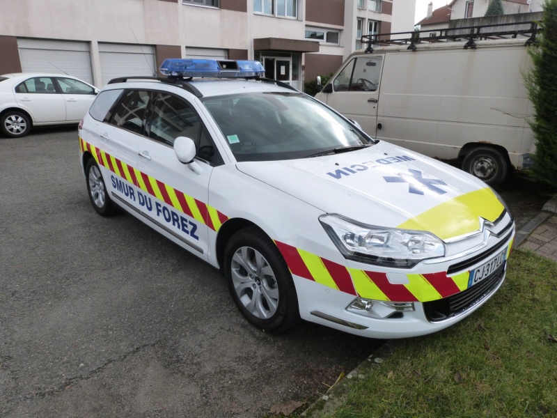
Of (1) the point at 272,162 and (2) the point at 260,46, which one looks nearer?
(1) the point at 272,162

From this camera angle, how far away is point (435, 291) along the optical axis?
8.27 feet

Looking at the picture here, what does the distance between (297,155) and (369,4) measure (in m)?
31.0

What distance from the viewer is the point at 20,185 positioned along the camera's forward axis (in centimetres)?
672

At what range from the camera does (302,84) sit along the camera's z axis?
1017 inches

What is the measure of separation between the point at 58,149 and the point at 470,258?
929 centimetres

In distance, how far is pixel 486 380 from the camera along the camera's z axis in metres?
2.58

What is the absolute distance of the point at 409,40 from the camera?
7469 millimetres

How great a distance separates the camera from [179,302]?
11.6 feet

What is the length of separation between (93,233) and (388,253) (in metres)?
3.55

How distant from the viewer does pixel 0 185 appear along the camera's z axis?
6.70 metres

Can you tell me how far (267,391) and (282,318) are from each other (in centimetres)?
46

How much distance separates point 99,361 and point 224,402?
906 millimetres

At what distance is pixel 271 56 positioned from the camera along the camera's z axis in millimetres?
23344

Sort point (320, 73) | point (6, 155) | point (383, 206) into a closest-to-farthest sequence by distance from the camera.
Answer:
point (383, 206)
point (6, 155)
point (320, 73)

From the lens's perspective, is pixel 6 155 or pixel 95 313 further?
pixel 6 155

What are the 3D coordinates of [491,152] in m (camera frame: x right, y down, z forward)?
(3.12, -0.83, 6.53)

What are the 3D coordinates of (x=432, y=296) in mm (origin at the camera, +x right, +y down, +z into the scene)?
(876, 496, 2523)

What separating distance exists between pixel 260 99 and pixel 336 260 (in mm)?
1932

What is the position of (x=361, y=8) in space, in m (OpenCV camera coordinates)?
(5.52, -13.40, 29.75)

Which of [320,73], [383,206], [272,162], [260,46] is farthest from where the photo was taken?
[320,73]

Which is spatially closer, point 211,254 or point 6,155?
point 211,254

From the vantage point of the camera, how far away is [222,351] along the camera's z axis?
296 centimetres
